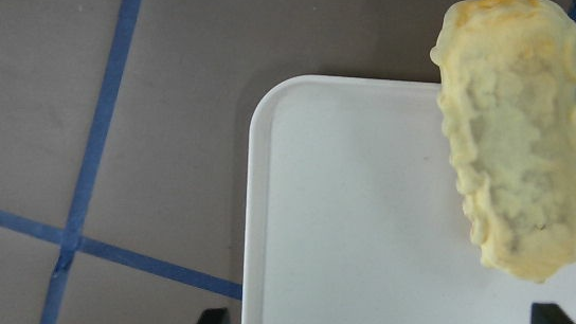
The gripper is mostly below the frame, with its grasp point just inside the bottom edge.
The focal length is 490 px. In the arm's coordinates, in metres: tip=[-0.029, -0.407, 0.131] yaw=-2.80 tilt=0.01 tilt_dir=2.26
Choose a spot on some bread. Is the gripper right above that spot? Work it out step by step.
Bread: at (519, 139)
Where the gripper would land: (360, 210)
Offset right in the picture ≈ 0.074 m
Offset up in the picture ≈ 0.046 m
Picture right, in the arm's axes = (cos(yaw), sin(yaw)) = (cos(-2.80), sin(-2.80)) = (-0.942, -0.335)
Picture up, in the arm's axes = (-sin(yaw), cos(yaw)) = (0.335, -0.942)
Move = offset right × picture right + offset up × picture up = 0.074 × (-0.942, -0.335) + 0.046 × (0.335, -0.942) = (-0.054, -0.068) m
Goal = tip + move = (-0.029, -0.407) + (-0.054, -0.068) = (-0.083, -0.475) m
Length of the move = √((-0.054)² + (-0.068)²) = 0.087 m
Lined up (within 0.02 m)? 0.087 ≥ 0.02, so no
